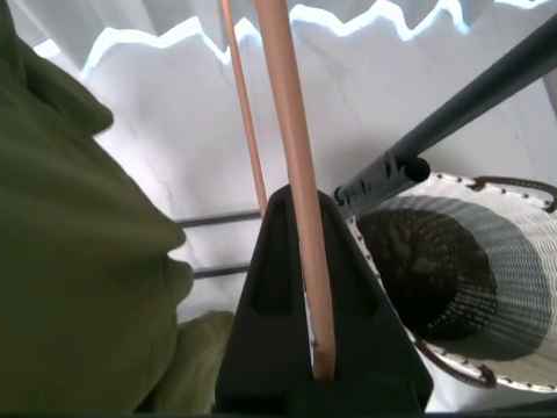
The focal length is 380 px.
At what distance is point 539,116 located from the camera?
4.025 feet

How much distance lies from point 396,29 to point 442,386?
3.564ft

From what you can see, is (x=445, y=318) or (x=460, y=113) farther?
(x=445, y=318)

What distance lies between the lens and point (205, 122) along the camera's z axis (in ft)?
3.689

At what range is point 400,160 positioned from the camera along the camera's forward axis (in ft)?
1.160

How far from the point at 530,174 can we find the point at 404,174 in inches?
43.50

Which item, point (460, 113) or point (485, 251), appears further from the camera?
point (485, 251)

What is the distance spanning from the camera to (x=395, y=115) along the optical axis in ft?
3.853

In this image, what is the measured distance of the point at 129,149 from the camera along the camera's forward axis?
3.590 ft

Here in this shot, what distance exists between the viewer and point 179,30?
1.134m

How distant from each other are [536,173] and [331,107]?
69.5cm

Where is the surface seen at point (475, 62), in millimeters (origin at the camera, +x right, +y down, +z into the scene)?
(638, -477, 1223)

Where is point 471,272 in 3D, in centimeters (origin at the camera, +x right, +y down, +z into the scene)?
(51.0, 16.8, 99.9)

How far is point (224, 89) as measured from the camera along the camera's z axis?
1.140m

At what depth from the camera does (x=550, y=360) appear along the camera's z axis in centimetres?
74.3

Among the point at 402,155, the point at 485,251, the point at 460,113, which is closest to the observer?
the point at 460,113

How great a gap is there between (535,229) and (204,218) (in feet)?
2.595

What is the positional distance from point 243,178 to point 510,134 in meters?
0.868

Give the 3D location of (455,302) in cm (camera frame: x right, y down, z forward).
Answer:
(49.9, 26.4, 106.5)

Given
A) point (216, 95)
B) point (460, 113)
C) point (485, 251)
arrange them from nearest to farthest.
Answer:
point (460, 113) < point (485, 251) < point (216, 95)

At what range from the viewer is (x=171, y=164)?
109.8 centimetres

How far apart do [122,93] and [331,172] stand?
2.213 feet
